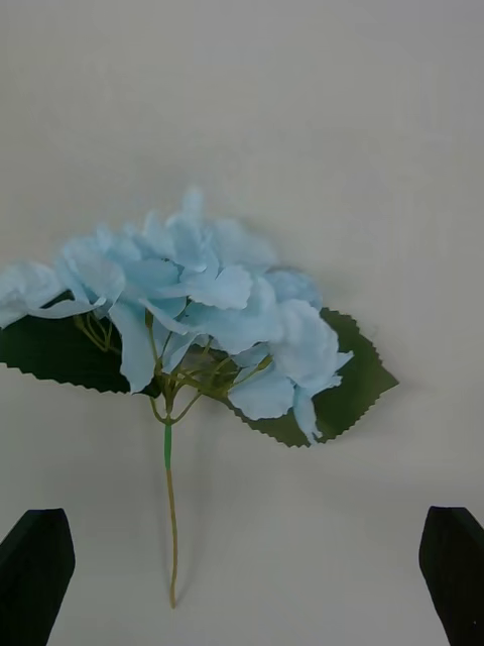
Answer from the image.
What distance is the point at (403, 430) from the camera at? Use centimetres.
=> 23.1
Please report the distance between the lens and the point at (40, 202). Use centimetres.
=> 24.3
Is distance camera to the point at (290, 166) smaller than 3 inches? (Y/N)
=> N.
